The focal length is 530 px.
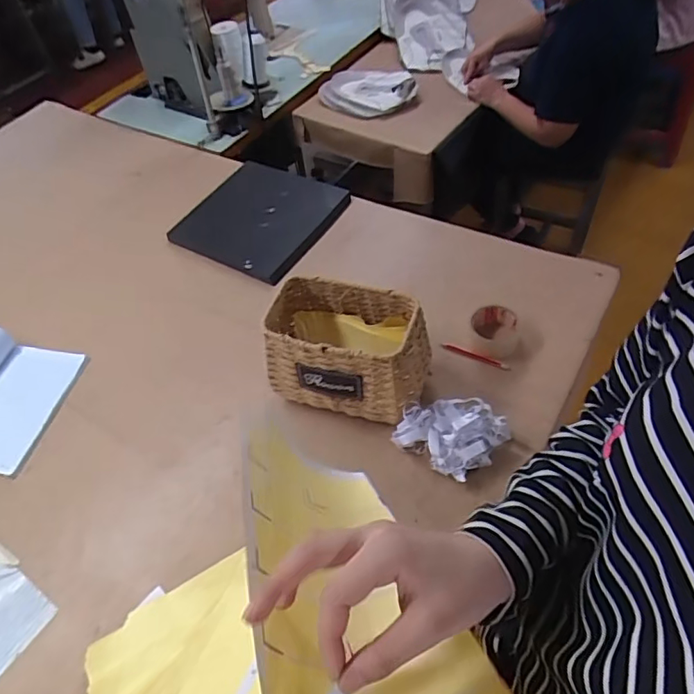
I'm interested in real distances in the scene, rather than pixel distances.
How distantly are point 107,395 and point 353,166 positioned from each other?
1.40 meters

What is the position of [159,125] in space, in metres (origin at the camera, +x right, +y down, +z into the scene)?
(-0.536, -0.633, 1.513)

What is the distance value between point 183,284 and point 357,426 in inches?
18.82

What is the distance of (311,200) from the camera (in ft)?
3.92

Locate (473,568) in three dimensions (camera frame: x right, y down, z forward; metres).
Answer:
(0.073, 0.129, 0.307)

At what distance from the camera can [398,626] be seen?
0.952ft

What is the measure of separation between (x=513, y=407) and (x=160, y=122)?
4.210 ft

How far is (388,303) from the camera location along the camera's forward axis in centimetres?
81.2

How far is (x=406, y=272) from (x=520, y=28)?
1.06 m

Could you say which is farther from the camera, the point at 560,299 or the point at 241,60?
the point at 241,60

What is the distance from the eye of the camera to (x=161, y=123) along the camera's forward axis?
4.966ft

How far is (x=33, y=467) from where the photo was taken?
876 mm

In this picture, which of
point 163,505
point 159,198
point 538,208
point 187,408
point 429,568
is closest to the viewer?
point 429,568

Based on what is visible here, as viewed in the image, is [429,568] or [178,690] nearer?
[429,568]

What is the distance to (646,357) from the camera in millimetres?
378

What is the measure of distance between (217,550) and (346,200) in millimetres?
775

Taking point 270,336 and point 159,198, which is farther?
point 159,198

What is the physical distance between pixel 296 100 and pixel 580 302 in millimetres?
1071

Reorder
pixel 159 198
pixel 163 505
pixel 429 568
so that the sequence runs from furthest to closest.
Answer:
pixel 159 198, pixel 163 505, pixel 429 568

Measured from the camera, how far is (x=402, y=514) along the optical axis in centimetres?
75.9

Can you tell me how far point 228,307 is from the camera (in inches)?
41.05

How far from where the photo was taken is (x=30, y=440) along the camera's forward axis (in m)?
0.91

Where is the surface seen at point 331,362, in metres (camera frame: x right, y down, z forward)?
(-0.022, 0.022, 0.750)
